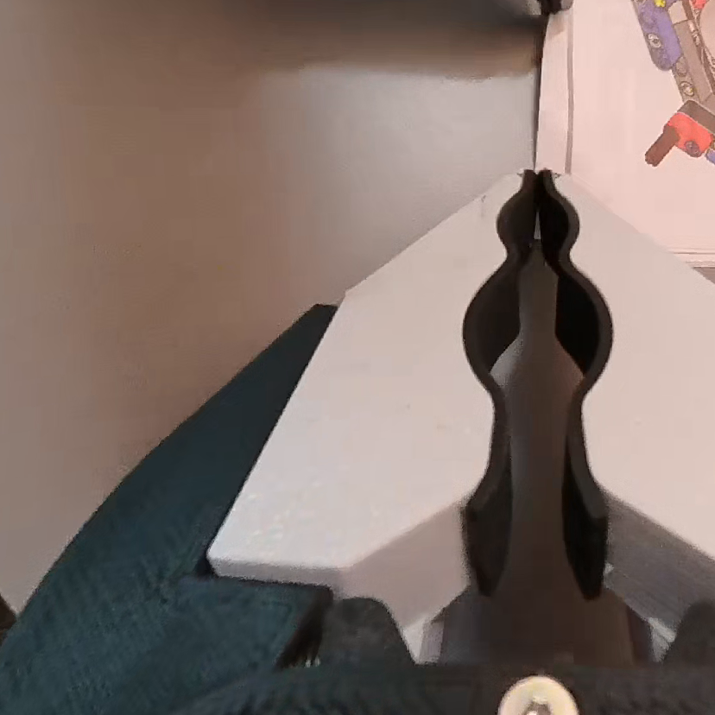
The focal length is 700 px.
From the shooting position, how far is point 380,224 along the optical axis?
148 millimetres

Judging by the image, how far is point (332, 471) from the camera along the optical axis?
0.079 m

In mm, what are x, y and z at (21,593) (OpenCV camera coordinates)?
(-54, 38, 150)

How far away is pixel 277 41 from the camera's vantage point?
151mm

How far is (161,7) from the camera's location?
0.152 m

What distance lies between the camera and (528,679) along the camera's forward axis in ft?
0.183

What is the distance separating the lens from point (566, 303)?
103mm

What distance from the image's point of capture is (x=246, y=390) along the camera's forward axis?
89 millimetres

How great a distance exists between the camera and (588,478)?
7.1 cm

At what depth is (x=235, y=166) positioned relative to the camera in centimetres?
15.1

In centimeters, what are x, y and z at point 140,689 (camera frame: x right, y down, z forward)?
(-1.5, 2.5, 6.6)
